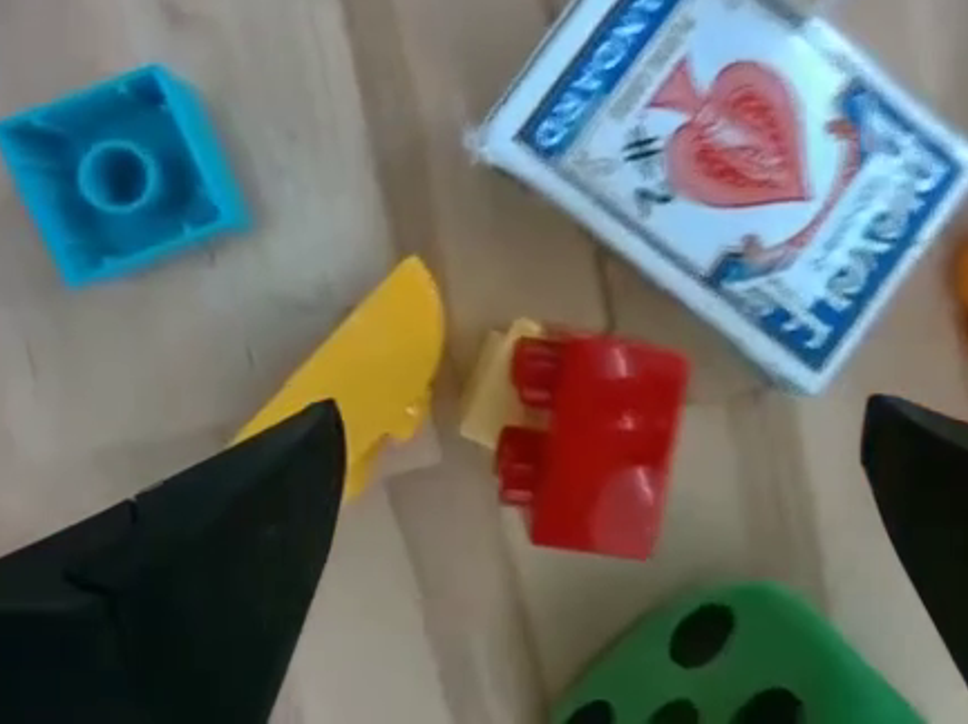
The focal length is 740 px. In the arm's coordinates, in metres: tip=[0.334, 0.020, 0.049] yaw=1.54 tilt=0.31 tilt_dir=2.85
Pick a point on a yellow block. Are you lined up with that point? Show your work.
Yellow block: pixel (369, 369)
Where the gripper would land: (600, 414)
Gap right in the image: about -0.044 m
Gap up in the image: about 0.007 m
Image right, in the arm's axes = (cos(yaw), sin(yaw)) = (cos(1.54), sin(1.54)) = (0.031, 1.000)
Image up, in the arm's axes = (-sin(yaw), cos(yaw)) = (-1.000, 0.031)
Move = gap right * image right + gap up * image up = -0.044 * (0.031, 1.000) + 0.007 * (-1.000, 0.031) = (-0.008, -0.044) m
Goal = tip + move = (0.334, 0.020) + (-0.008, -0.044) = (0.326, -0.024) m
Length of the move = sqrt((-0.008)^2 + (-0.044)^2) = 0.045 m
Lined up (within 0.02 m)? 0.045 >= 0.02, so no
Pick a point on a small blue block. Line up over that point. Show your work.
Small blue block: pixel (112, 155)
Where the gripper would land: (600, 414)
Gap right in the image: about -0.094 m
Gap up in the image: about 0.049 m
Image right, in the arm's axes = (cos(yaw), sin(yaw)) = (cos(1.54), sin(1.54)) = (0.031, 1.000)
Image up, in the arm's axes = (-sin(yaw), cos(yaw)) = (-1.000, 0.031)
Move = gap right * image right + gap up * image up = -0.094 * (0.031, 1.000) + 0.049 * (-1.000, 0.031) = (-0.052, -0.092) m
Goal = tip + move = (0.334, 0.020) + (-0.052, -0.092) = (0.282, -0.072) m
Length of the move = sqrt((-0.052)^2 + (-0.092)^2) = 0.106 m
Lined up already (within 0.02 m)? 0.106 >= 0.02, so no
